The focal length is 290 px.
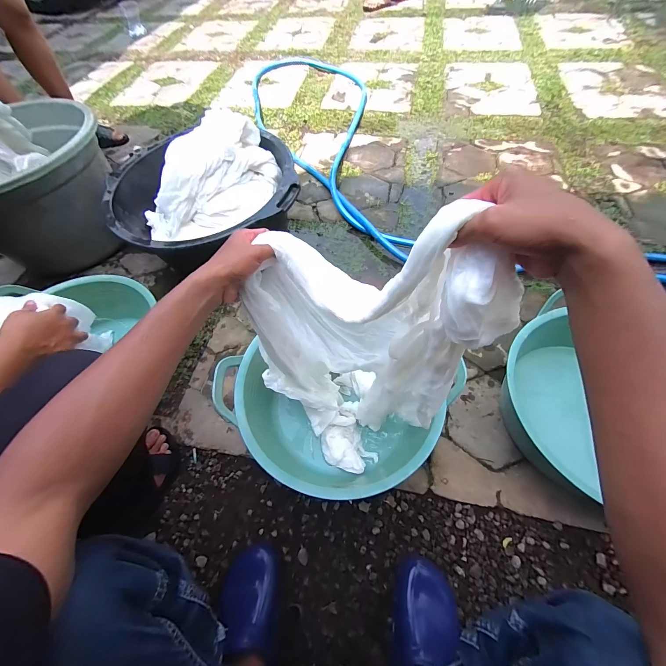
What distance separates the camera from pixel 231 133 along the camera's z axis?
2.568 ft

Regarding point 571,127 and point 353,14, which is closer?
point 571,127

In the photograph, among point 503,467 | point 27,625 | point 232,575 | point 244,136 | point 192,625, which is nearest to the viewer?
point 27,625

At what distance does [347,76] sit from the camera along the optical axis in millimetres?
1539

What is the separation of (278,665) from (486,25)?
293.3cm

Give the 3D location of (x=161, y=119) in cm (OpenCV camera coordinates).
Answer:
(-83.1, -103.8, 140.8)

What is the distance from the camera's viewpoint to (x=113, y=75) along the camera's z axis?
163.3 cm

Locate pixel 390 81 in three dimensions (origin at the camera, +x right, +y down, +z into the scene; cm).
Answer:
(29.6, -129.2, 148.7)

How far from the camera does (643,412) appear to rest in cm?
16.9

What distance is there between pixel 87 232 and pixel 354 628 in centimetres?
122.5

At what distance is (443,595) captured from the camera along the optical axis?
0.506m

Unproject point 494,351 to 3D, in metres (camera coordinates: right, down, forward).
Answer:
(0.415, 0.047, 0.747)

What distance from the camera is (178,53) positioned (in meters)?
1.757

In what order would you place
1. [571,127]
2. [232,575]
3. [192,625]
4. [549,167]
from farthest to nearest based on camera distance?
[571,127], [549,167], [232,575], [192,625]

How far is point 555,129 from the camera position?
121.8cm

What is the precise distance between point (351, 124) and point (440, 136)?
1.287 ft

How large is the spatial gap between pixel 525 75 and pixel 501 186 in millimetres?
1872

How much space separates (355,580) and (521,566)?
1.014 ft

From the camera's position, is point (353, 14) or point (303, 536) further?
point (353, 14)

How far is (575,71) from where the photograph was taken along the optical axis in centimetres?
142.4

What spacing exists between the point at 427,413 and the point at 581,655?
0.291 meters

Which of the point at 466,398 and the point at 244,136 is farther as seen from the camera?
the point at 244,136

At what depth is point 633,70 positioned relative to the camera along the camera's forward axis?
136.6 cm
